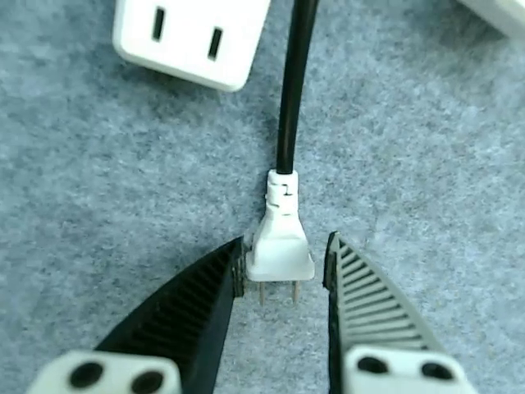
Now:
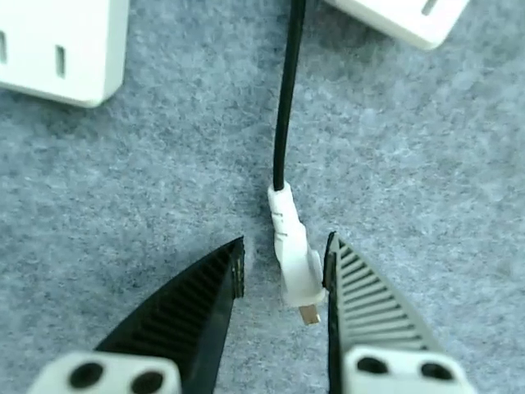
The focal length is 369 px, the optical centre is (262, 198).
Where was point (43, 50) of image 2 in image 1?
[201, 30]
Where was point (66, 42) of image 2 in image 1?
[224, 24]
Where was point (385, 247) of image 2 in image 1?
[456, 242]
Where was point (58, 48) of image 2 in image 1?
[216, 30]
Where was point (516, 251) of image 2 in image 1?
out of view
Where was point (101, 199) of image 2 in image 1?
[192, 186]
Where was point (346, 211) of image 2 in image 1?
[428, 206]
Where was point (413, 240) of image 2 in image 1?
[483, 237]
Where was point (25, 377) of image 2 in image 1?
hidden
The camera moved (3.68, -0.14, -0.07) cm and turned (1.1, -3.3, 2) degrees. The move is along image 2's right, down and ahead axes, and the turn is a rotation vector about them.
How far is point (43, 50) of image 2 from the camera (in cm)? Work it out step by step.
In image 1: (201, 30)
Lens distortion: small
Corrected for the turn = (201, 30) rotated by (-1.1, 3.3, -2) degrees = (217, 42)
Shift in x = 217 − 43 = 174 px
Pixels from centre = 217 − 262 = -45 px
Depth = (focal length × move right − pixels from centre × move ahead) ÷ shift = (369 × 3.68 − (-45) × (-0.07)) ÷ 174 = (1357.92 − 3.15) ÷ 174 = 1354.77 ÷ 174 = 7.8 cm
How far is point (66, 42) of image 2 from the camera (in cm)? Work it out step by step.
In image 1: (224, 24)
Lens distortion: small
Corrected for the turn = (224, 24) rotated by (-1.1, 3.3, -2) degrees = (240, 34)
Shift in x = 240 − 66 = 174 px
Pixels from centre = 240 − 262 = -22 px
Depth = (focal length × move right − pixels from centre × move ahead) ÷ shift = (369 × 3.68 − (-22) × (-0.07)) ÷ 174 = (1357.92 − 1.54) ÷ 174 = 1356.38 ÷ 174 = 7.8 cm
